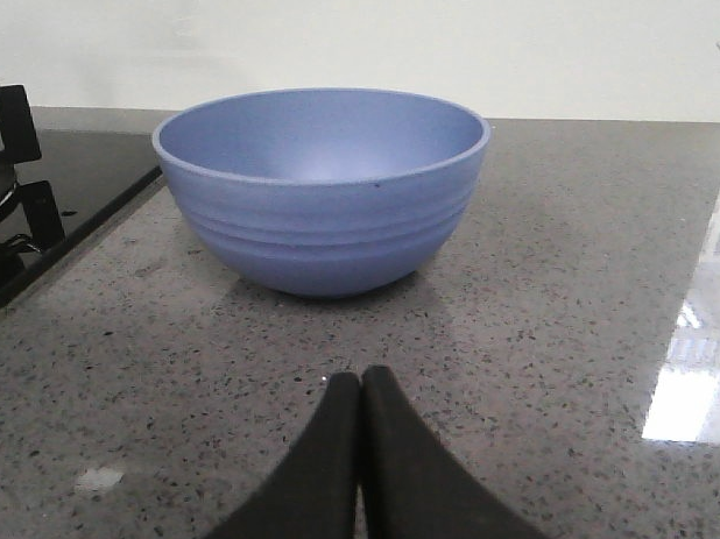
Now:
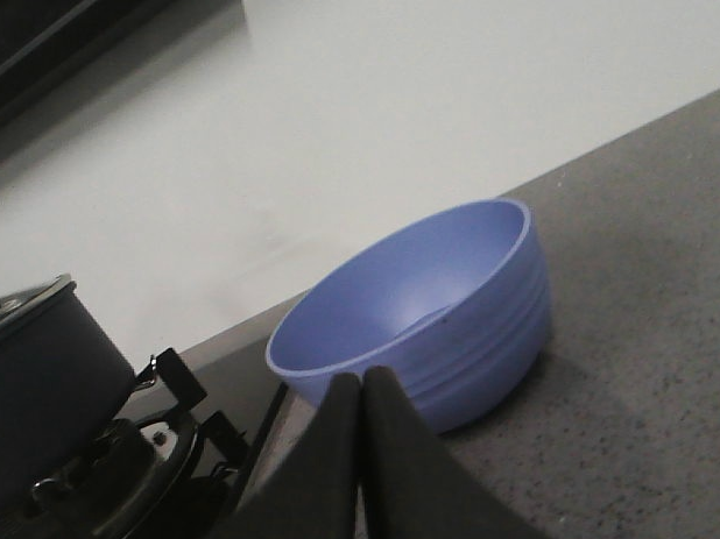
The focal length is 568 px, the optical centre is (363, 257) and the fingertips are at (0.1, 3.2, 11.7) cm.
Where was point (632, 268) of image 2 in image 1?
[525, 231]
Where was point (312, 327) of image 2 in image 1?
[207, 136]
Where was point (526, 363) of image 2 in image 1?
[408, 268]
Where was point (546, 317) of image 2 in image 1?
[446, 236]
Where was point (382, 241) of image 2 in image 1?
[316, 90]
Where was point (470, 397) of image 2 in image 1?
[351, 271]
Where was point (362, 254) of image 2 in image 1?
[289, 92]
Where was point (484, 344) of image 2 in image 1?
[395, 226]
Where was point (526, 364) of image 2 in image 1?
[407, 269]
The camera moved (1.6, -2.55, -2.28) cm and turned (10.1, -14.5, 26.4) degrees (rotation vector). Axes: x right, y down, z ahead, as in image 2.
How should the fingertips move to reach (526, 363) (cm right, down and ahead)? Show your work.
In image 1: (408, 268)
Lens distortion: small
With the camera's turn undone = (408, 268) rotated by (-10.1, 14.5, -26.4) degrees = (580, 313)
Parallax in x = 580 − 526 = 54 px
Pixels from centre = 580 − 363 = 217 px
Depth = (focal length × move right − pixels from centre × move ahead) ÷ parallax = (568 × 1.6 − 217 × (-2.28)) ÷ 54 = (908.8 − (-494.76)) ÷ 54 = 1403.56 ÷ 54 = 26.0 cm
Right of the camera = (x − centre x) × depth ÷ focal length = (526 − 363) × 26.0 ÷ 568 = 7.5 cm
Down from the camera = (y − centre y) × depth ÷ focal length = (363 − 257) × 26.0 ÷ 568 = 4.9 cm
Offset = (right, down, depth) − fingertips = (7.5, 4.9, 26.0) − (0.1, 3.2, 11.7) = (7.4, 1.7, 14.3) cm
Is that point where the fingertips would close? no
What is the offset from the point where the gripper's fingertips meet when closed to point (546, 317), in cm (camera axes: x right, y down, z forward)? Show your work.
In image 1: (446, 236)
Lens distortion: small
With the camera's turn undone = (446, 236) rotated by (-10.1, 14.5, -26.4) degrees = (601, 264)
Parallax in x = 601 − 546 = 55 px
Pixels from centre = 601 − 363 = 238 px
Depth = (focal length × move right − pixels from centre × move ahead) ÷ parallax = (568 × 1.6 − 238 × (-2.28)) ÷ 55 = (908.8 − (-542.64)) ÷ 55 = 1451.44 ÷ 55 = 26.4 cm
Right of the camera = (x − centre x) × depth ÷ focal length = (546 − 363) × 26.4 ÷ 568 = 8.5 cm
Down from the camera = (y − centre y) × depth ÷ focal length = (317 − 257) × 26.4 ÷ 568 = 2.8 cm
Offset = (right, down, depth) − fingertips = (8.5, 2.8, 26.4) − (0.1, 3.2, 11.7) = (8.4, -0.4, 14.7) cm
Is that point where the fingertips would close? no
